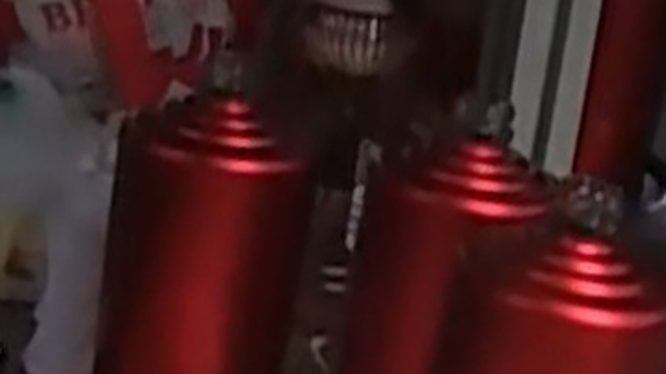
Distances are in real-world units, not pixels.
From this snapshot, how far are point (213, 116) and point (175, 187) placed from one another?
35 millimetres

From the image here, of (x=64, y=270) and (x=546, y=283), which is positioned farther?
(x=64, y=270)

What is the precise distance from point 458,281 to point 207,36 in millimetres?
510

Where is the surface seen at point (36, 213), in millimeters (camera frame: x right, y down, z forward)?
(-168, 15, 835)

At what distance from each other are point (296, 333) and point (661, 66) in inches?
17.62

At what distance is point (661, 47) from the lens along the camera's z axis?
1.148 meters

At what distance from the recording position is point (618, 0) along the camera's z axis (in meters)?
1.079

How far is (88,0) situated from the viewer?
38.17 inches

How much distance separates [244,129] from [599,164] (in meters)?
0.588

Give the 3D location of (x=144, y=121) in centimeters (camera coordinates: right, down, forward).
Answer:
(-8.6, -3.0, 66.8)

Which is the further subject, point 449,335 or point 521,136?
point 521,136

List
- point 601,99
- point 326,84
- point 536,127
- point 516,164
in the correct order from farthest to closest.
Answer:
point 601,99
point 326,84
point 536,127
point 516,164

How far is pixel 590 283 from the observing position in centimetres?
53.0

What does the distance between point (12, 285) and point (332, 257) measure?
18.8 centimetres

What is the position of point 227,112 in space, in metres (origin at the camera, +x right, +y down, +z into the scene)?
(-0.046, -0.032, 0.638)

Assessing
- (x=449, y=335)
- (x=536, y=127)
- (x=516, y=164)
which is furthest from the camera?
(x=536, y=127)

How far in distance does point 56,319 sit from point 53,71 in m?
0.205

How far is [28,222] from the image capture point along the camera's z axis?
2.757 feet

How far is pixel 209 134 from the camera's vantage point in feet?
2.095

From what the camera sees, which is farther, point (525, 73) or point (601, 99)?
point (601, 99)

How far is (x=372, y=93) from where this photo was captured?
0.930 m

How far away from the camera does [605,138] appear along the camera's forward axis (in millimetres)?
1161

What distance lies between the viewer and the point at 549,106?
0.763 meters
